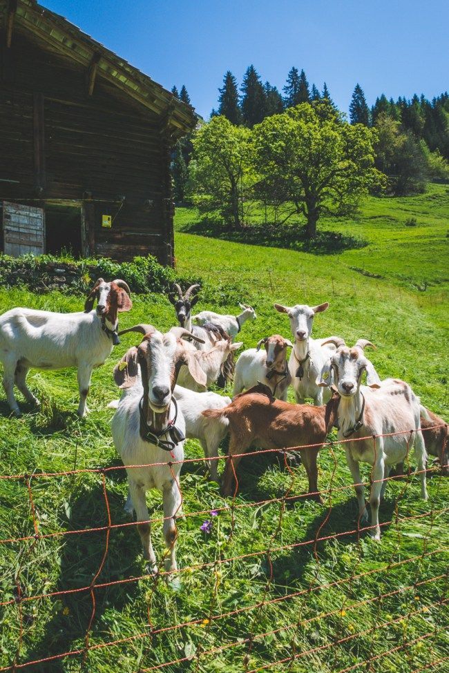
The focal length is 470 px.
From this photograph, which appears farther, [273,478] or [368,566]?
[273,478]

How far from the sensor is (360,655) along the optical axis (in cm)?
367

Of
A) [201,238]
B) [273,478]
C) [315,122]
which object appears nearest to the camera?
[273,478]

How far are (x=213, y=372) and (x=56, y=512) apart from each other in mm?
3789

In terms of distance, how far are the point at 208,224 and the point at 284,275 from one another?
25795 millimetres

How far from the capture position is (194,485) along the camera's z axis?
5410mm

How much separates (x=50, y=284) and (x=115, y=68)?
25.8ft

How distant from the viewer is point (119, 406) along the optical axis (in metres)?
5.09

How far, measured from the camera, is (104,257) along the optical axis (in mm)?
15891

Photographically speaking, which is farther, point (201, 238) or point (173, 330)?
point (201, 238)

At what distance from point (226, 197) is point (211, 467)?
46.7 m

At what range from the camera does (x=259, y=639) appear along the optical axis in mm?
3633

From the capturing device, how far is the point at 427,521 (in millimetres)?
5445

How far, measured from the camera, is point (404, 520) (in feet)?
17.8

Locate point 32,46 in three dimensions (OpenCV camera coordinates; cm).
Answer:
(-605, -913, 1489)

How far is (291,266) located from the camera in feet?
95.9

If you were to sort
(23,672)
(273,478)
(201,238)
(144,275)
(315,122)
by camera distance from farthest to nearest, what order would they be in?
(315,122), (201,238), (144,275), (273,478), (23,672)

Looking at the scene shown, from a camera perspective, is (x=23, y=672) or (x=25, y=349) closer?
(x=23, y=672)

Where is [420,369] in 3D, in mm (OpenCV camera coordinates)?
(5016, 849, 12125)

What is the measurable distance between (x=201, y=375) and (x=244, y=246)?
108 ft

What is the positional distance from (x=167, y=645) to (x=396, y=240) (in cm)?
4298

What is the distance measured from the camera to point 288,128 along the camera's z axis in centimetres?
4391

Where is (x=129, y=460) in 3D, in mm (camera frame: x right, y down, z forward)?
(-828, 1078, 4129)
